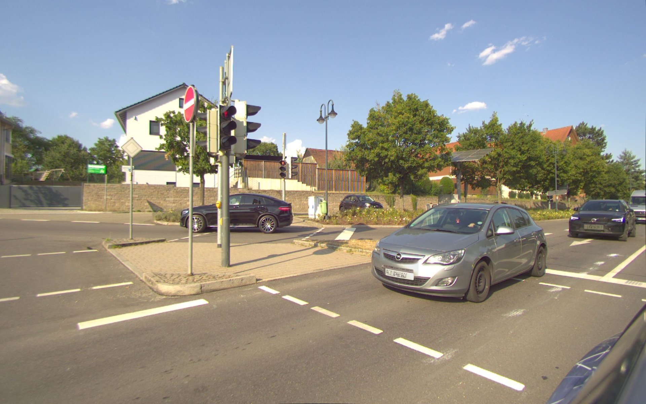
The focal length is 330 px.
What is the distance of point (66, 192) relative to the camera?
2606 cm

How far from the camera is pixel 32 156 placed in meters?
61.6

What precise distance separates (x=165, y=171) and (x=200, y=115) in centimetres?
2851

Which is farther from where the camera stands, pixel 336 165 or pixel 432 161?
pixel 336 165

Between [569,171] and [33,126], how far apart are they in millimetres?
81253

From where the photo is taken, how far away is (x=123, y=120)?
34013 mm

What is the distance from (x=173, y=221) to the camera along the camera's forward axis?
55.6 ft

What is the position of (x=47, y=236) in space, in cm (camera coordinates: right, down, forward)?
(-905, 124, 1116)

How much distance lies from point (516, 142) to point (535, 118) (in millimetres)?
2350

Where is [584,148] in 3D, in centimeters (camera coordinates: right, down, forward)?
(3019, -542, 3790)

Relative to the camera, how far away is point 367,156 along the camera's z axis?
20440 millimetres

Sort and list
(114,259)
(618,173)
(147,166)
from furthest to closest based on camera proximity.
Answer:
1. (618,173)
2. (147,166)
3. (114,259)

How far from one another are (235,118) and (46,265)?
4938 millimetres

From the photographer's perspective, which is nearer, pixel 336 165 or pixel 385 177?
pixel 385 177

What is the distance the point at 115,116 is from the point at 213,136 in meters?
30.8

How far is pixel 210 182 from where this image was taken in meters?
34.5

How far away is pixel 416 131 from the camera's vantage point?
19.7 metres

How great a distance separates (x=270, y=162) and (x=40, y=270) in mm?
29273

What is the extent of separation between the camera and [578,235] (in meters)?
14.2

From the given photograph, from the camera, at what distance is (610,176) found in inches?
1501

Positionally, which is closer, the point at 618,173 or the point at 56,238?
the point at 56,238

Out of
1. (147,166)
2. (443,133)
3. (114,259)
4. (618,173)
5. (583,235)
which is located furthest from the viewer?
(618,173)

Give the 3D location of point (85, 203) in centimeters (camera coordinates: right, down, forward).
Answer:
(-1819, 44, 2603)
